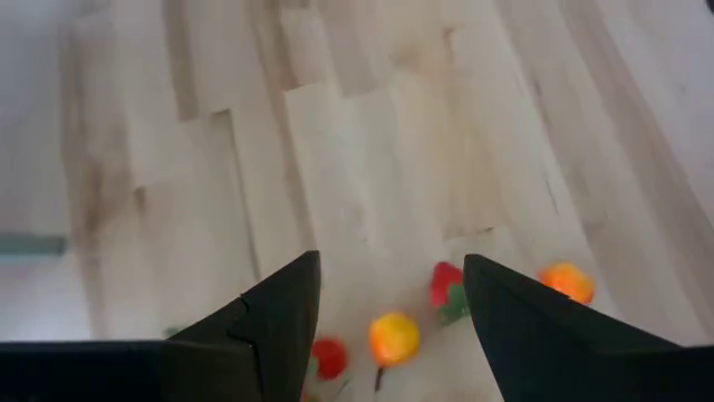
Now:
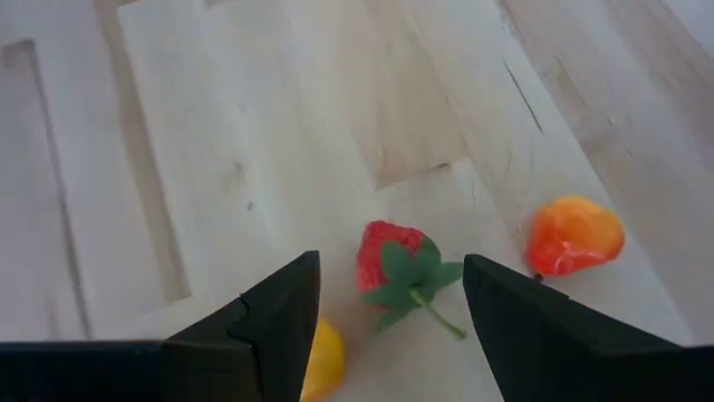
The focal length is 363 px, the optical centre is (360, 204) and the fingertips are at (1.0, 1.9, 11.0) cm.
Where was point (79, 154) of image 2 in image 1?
[258, 194]
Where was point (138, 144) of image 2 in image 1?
[296, 193]
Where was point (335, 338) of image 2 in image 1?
[417, 329]
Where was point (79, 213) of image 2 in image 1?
[258, 232]
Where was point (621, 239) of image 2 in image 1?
[593, 294]
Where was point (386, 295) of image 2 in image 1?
[447, 308]
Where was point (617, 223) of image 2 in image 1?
[591, 285]
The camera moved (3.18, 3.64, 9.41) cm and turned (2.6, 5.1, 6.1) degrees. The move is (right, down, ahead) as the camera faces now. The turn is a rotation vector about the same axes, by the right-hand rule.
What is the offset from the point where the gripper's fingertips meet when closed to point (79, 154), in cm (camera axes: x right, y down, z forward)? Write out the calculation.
Match in image 1: (258, 194)
Lens distortion: small
Corrected for the turn = (258, 194) rotated by (-2.6, -5.1, -6.1) degrees = (223, 223)
Shift in x = 223 - 79 = 144 px
Pixels from centre = 223 - 360 = -137 px
Depth = (focal length * move right - pixels from centre * move ahead) / shift = (363 * 3.18 - (-137) * 9.41) / 144 = (1154.34 - (-1289.17)) / 144 = 2443.51 / 144 = 17.0 cm
Right of the camera ~ -13.4 cm
Down from the camera ~ -2.3 cm
From the fingertips = (right, down, depth) - fingertips = (-13.4, -2.3, 17.0) - (1.0, 1.9, 11.0) = (-14.4, -4.2, 6.0) cm
If I closed now, would that point be between the fingertips? no
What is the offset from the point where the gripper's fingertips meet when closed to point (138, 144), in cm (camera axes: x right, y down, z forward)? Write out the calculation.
Match in image 1: (296, 193)
Lens distortion: small
Corrected for the turn = (296, 193) rotated by (-2.6, -5.1, -6.1) degrees = (262, 218)
Shift in x = 262 - 138 = 124 px
Pixels from centre = 262 - 360 = -98 px
Depth = (focal length * move right - pixels from centre * move ahead) / shift = (363 * 3.18 - (-98) * 9.41) / 124 = (1154.34 - (-922.18)) / 124 = 2076.52 / 124 = 16.7 cm
Right of the camera = (x - centre x) * depth / focal length = (138 - 360) * 16.7 / 363 = -10.2 cm
Down from the camera = (y - centre y) * depth / focal length = (144 - 204) * 16.7 / 363 = -2.8 cm
From the fingertips = (right, down, depth) - fingertips = (-10.2, -2.8, 16.7) - (1.0, 1.9, 11.0) = (-11.2, -4.7, 5.7) cm
If I closed now, would that point be between the fingertips? no
